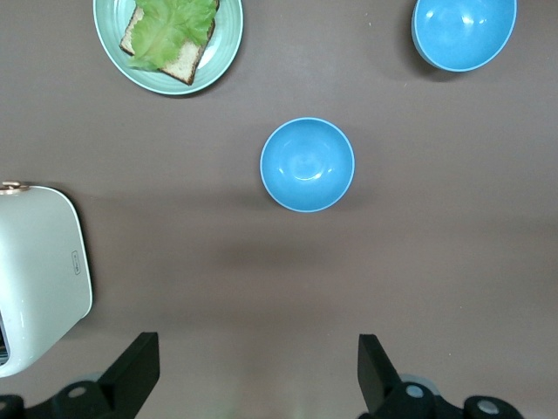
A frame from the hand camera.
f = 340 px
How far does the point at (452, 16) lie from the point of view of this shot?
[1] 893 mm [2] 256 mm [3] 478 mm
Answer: [3] 478 mm
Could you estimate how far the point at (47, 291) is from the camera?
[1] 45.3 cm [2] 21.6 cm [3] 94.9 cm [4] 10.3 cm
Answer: [1] 45.3 cm
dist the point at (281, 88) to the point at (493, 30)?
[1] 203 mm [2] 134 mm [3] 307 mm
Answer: [3] 307 mm
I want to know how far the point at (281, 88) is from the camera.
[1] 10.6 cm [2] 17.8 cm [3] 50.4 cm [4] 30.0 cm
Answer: [3] 50.4 cm
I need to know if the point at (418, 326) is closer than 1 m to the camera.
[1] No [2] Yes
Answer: [2] Yes
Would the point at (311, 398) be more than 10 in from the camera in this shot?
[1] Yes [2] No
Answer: [1] Yes
